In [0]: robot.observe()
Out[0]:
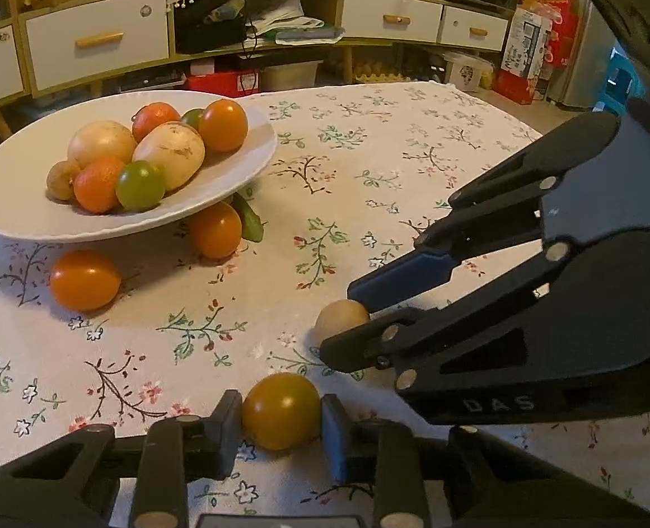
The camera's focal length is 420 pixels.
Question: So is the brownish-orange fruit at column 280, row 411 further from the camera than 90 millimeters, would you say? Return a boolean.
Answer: True

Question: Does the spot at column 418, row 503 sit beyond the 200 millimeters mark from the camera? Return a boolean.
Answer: False

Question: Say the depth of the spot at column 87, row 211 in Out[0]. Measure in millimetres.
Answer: I'd estimate 229 millimeters.

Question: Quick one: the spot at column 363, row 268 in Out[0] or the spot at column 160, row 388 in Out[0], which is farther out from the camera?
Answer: My answer is the spot at column 363, row 268 in Out[0].

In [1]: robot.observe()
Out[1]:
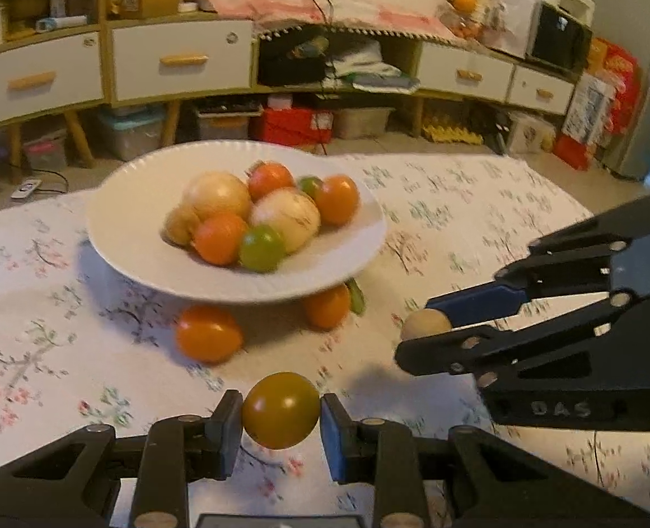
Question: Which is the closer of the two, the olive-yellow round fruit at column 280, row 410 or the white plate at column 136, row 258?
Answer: The olive-yellow round fruit sits closer.

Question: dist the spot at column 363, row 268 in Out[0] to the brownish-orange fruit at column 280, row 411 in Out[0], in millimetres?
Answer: My estimate is 111 millimeters.

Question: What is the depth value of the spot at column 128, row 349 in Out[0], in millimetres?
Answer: Close to 175 millimeters.

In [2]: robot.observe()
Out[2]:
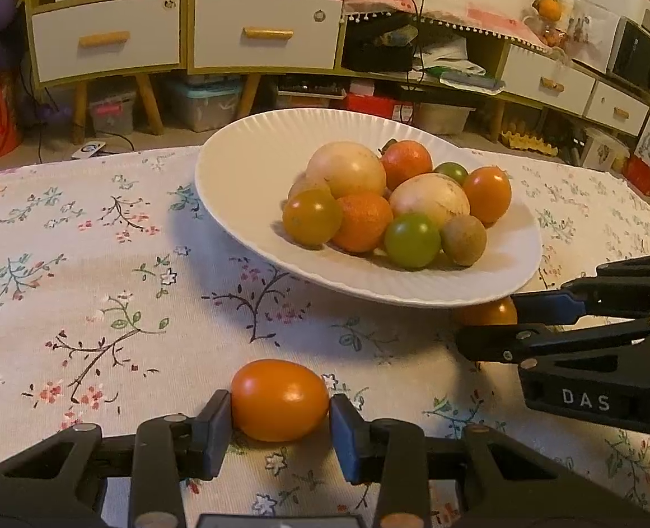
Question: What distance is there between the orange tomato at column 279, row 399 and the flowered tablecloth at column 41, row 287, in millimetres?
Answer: My estimate is 145 millimeters.

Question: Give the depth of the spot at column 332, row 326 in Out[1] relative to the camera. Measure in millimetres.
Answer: I'd say 255 millimeters.

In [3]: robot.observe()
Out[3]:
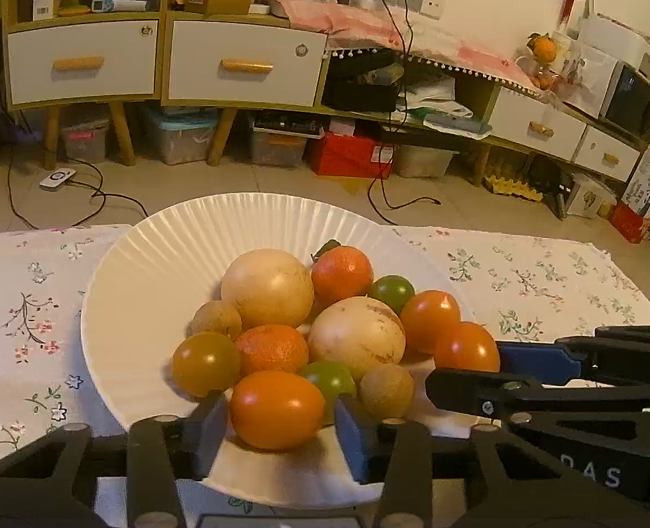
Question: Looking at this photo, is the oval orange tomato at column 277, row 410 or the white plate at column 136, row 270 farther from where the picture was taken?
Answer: The white plate is deeper.

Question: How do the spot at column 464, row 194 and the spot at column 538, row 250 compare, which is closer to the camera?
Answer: Should be the spot at column 538, row 250.

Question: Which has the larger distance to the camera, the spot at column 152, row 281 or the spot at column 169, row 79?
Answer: I think the spot at column 169, row 79.

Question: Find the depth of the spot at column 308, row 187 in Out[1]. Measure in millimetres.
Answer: Looks like 308 millimeters.

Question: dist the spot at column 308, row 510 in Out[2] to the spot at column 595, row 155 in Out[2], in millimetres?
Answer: 1779 millimeters or so.

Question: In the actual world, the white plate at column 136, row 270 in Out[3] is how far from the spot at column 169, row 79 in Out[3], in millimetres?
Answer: 814 millimeters or so.

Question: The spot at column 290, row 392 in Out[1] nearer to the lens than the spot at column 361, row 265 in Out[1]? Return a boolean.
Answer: True

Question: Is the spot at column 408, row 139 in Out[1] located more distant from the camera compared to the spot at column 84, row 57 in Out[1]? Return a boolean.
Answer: True

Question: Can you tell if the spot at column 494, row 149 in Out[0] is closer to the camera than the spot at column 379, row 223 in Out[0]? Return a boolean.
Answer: False

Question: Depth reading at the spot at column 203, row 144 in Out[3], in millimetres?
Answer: I'd say 1026 millimeters.

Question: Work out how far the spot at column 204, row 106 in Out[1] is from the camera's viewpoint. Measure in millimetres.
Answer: The camera is 1074 millimeters from the spot at column 204, row 106 in Out[1].

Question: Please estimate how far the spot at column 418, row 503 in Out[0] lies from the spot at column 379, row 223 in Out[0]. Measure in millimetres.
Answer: Approximately 209 millimeters.

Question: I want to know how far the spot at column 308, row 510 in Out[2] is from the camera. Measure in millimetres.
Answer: Depth: 132 millimeters.

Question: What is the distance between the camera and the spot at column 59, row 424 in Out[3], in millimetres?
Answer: That's 157 millimeters.

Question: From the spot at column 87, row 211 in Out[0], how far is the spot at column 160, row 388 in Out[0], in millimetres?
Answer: About 134 millimeters apart.

